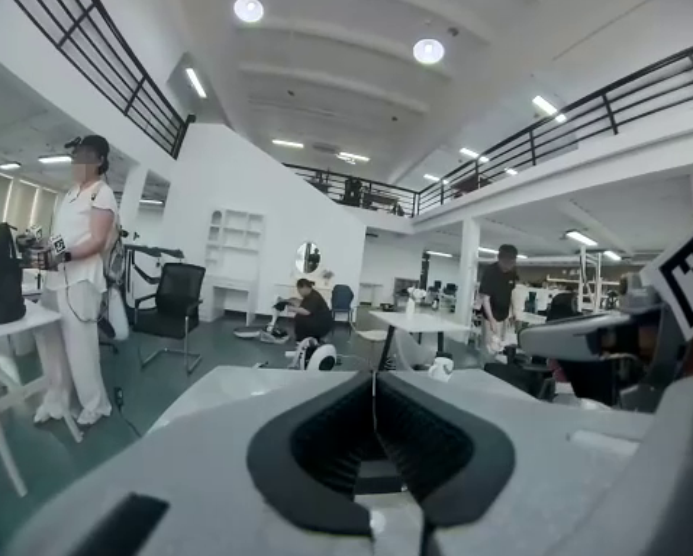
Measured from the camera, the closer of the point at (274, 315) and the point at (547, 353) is the point at (547, 353).
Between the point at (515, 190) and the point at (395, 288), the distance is 4.9 meters.
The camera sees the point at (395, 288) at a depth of 7.1 meters.
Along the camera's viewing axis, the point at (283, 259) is 4.0 meters out.
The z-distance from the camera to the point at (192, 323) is 1.9 meters.
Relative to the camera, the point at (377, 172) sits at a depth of 9.0 meters.
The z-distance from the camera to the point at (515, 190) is 2.6 meters.
